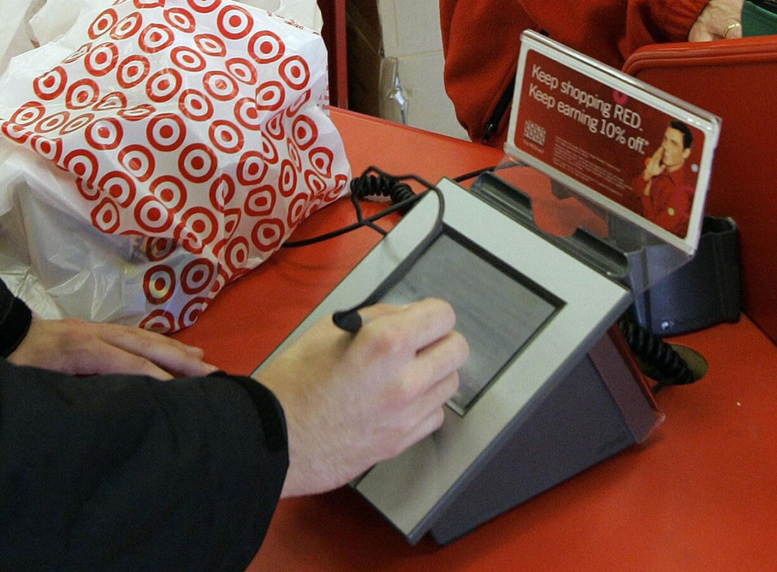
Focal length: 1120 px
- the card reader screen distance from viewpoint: 749 millimeters.
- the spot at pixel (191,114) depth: 910 millimeters.
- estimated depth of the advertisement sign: 752 millimeters.
